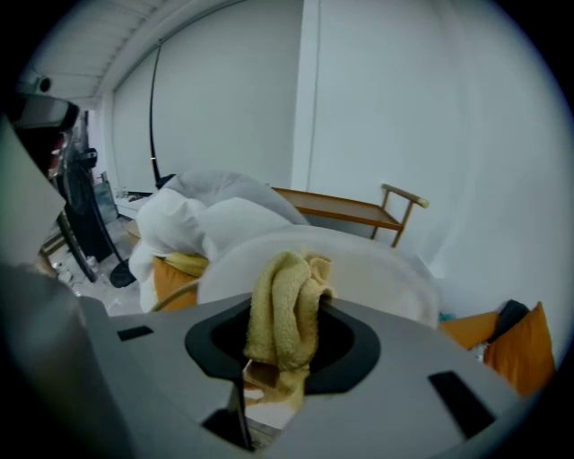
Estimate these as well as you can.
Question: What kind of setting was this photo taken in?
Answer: It is an indoor room with plain pale walls and a cluttered floor area.

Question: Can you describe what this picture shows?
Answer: A gripper holds a fuzzy yellow cloth in front of a large whitish rounded object, with white and grey bundles, a wooden piece of furniture with a raised handle, and orange fabric items around a pale-walled room.

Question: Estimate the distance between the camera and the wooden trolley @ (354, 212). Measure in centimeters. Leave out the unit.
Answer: 55.7

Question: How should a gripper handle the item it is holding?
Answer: Keep a firm pinch on the soft fabric and lift it clear so that its loose ends don't snag on anything.

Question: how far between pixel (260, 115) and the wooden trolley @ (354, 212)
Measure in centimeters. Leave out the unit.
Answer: 92.7

